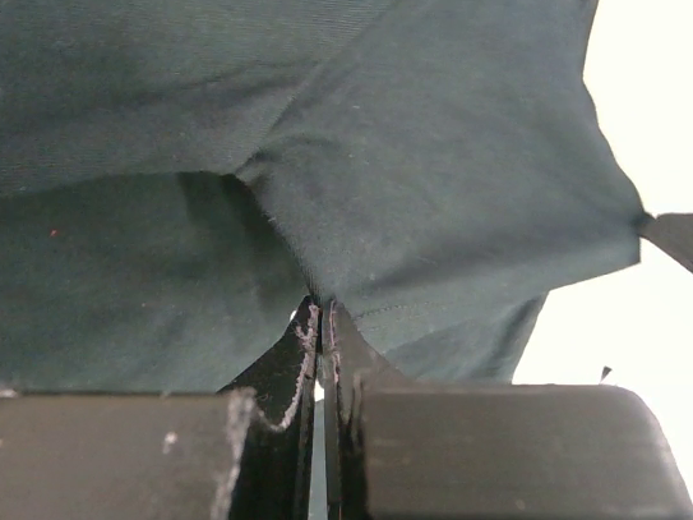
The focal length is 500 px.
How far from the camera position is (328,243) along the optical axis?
17.5 centimetres

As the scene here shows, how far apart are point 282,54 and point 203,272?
7.0 centimetres

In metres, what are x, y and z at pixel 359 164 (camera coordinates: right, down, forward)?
(0.004, -0.035, 0.181)

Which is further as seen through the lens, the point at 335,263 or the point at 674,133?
the point at 674,133

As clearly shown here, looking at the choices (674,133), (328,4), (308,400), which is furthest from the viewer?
(674,133)

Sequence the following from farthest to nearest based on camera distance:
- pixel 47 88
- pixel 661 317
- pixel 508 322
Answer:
pixel 661 317
pixel 508 322
pixel 47 88

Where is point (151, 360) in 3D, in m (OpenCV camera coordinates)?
(-0.059, 0.031, 0.151)

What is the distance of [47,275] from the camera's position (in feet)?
0.401

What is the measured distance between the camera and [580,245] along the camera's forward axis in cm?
24.7

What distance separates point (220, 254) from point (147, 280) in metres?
0.023

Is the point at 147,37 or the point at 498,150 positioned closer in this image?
the point at 147,37

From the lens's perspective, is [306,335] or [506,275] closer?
[306,335]

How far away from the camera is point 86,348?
0.135 m

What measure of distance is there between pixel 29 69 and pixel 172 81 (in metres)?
0.032

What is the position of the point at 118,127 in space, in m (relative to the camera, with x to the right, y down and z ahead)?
(-0.055, -0.032, 0.119)

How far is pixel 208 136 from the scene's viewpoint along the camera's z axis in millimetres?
136

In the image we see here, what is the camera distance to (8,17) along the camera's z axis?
9.7 cm

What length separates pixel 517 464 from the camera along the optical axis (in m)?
0.032

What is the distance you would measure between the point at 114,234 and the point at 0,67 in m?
0.046

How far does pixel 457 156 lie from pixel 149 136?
129mm

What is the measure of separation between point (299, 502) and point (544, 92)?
0.217 meters

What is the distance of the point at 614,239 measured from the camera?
0.251 meters

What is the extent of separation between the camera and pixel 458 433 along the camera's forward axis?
3.3 centimetres
